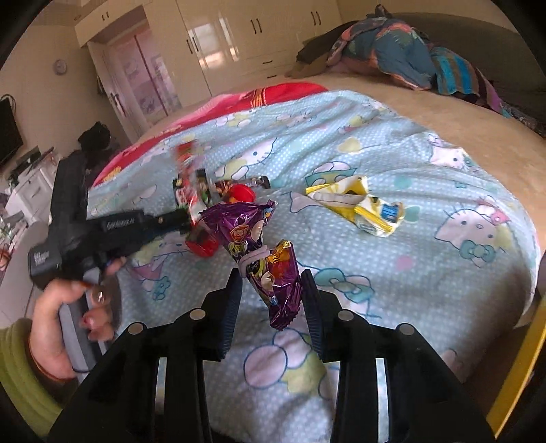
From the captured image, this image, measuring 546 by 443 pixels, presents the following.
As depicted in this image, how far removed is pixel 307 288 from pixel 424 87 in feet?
3.385

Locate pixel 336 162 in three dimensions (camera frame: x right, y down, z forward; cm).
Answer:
(8.8, -8.3, 26.6)

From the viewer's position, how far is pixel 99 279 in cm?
13.2

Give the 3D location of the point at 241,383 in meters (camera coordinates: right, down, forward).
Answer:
(-0.021, 0.111, 0.113)

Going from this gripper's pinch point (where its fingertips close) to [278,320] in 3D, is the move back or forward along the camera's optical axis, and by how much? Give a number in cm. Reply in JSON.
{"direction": "back", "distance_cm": 2.7}

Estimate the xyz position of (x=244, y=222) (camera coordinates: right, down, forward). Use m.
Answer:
(-0.015, 0.000, 0.115)

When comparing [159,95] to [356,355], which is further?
[159,95]

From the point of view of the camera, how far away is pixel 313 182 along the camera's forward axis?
0.889ft

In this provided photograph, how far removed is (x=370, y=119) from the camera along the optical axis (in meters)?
0.341

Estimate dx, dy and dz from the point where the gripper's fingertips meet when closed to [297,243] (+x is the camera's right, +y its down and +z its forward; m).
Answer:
(0.021, -0.019, 0.052)

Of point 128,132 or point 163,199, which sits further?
point 128,132

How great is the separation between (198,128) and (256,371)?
53.7cm

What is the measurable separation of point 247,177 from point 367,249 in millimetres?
204

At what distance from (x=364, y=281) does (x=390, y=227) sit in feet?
0.162

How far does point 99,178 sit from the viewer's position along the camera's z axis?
0.557m

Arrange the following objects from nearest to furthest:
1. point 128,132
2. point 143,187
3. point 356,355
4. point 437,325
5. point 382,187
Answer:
1. point 356,355
2. point 437,325
3. point 382,187
4. point 143,187
5. point 128,132

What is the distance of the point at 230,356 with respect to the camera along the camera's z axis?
124mm

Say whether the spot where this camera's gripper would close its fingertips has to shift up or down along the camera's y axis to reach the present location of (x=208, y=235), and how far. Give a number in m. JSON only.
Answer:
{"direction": "up", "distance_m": 0.024}

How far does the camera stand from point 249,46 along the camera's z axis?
6.132 feet

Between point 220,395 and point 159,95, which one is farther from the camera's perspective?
point 159,95

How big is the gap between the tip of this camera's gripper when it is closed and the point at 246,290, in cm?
5.2

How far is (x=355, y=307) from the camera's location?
12.6 centimetres

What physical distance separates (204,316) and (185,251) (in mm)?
158

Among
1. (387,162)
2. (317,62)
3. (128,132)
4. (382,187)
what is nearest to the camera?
(382,187)

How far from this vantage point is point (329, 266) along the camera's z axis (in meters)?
0.162

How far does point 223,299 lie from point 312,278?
0.046 metres

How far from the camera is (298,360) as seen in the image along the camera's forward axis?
0.399 feet
